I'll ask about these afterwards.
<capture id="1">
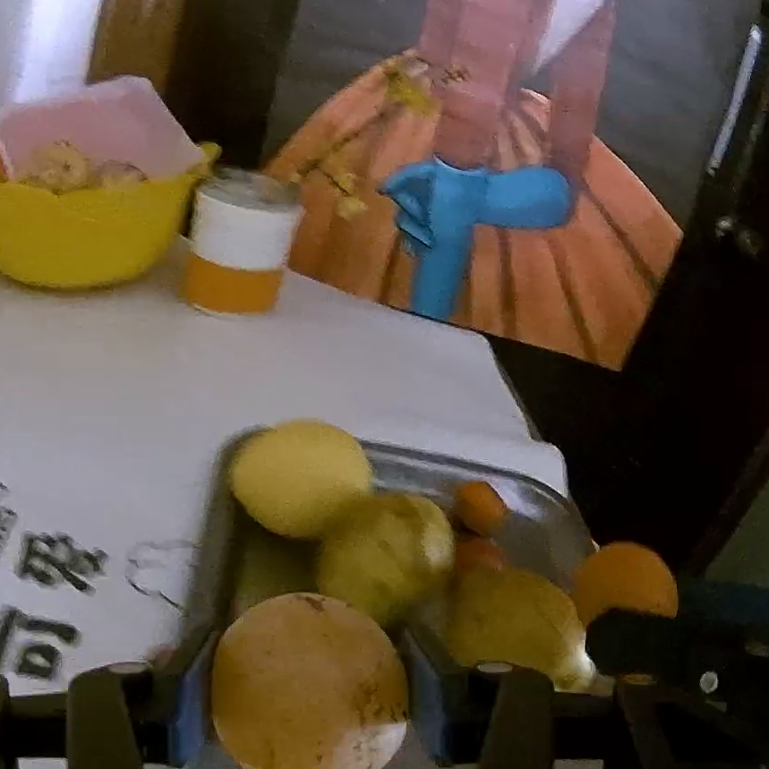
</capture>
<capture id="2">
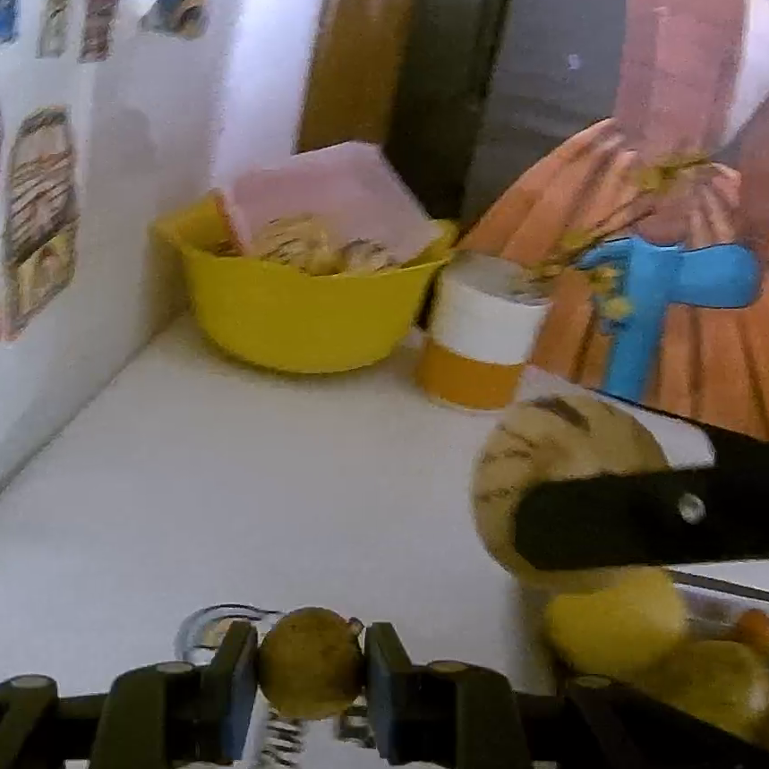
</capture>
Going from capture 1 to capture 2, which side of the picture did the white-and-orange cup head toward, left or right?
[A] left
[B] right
[B] right
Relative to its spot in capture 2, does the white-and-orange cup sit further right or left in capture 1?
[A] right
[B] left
[B] left
